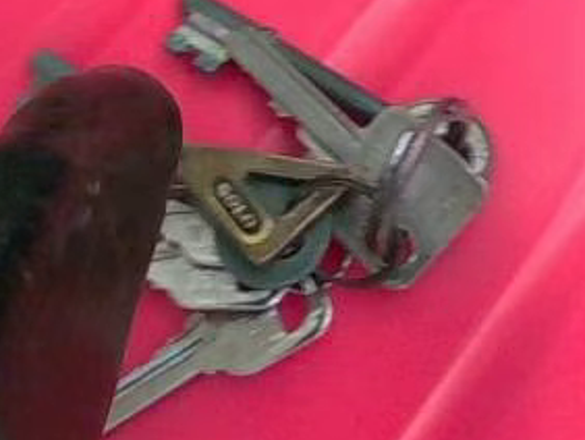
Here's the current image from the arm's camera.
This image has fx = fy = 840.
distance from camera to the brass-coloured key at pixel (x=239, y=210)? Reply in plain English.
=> Looks like 4.9 inches.
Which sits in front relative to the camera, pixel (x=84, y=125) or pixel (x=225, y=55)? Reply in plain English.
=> Going with pixel (x=84, y=125).
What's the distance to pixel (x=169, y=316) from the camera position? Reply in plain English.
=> That's 5.5 inches.
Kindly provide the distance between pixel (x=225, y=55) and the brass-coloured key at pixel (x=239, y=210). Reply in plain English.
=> About 1.4 inches.
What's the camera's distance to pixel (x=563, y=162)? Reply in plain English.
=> It's 5.4 inches away.
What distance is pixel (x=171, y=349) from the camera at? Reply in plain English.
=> 5.4 inches from the camera.
